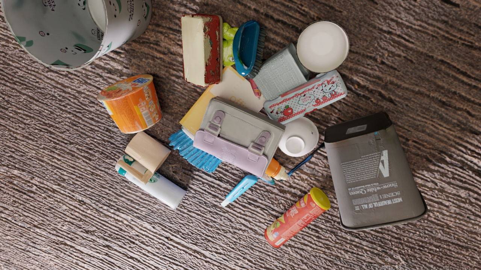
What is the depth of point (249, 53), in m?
0.766
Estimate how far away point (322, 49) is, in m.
0.758
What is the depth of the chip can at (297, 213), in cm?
99.5
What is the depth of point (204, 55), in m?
0.796
